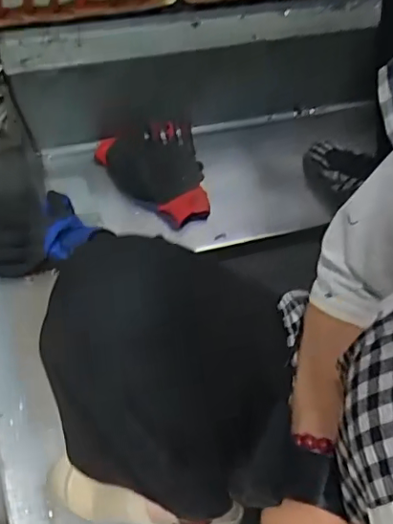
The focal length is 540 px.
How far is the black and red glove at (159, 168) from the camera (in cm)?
102.7
